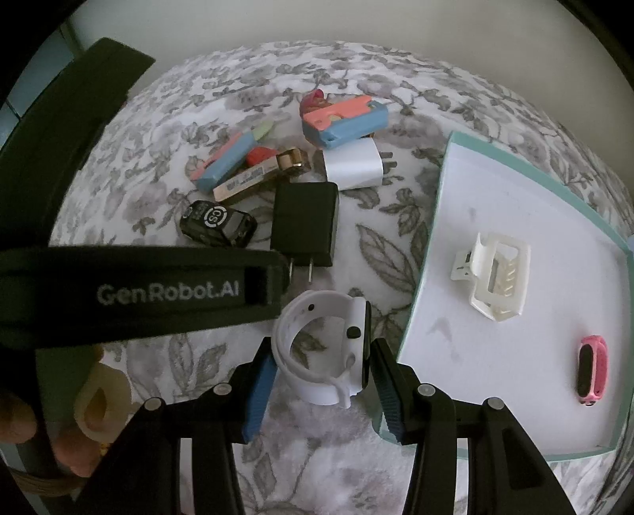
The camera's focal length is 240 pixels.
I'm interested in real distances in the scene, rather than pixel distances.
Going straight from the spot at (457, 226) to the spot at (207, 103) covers 35cm.
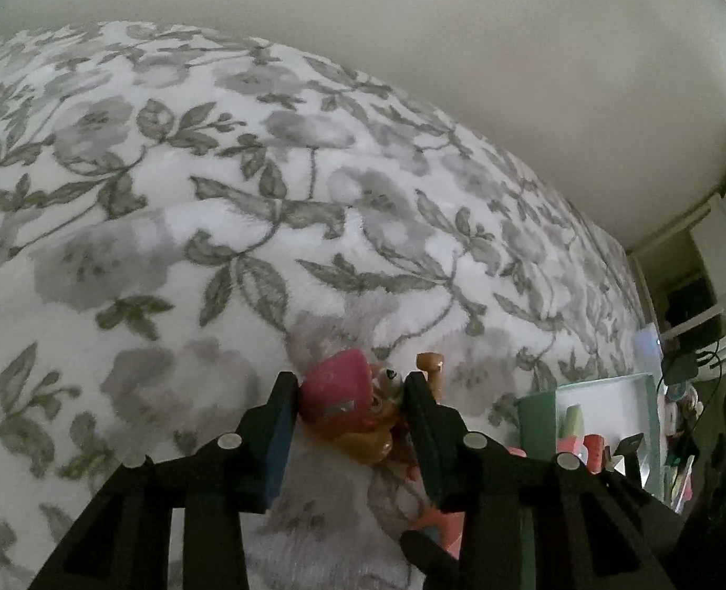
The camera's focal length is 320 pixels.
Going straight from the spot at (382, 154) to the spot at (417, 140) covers 6cm.
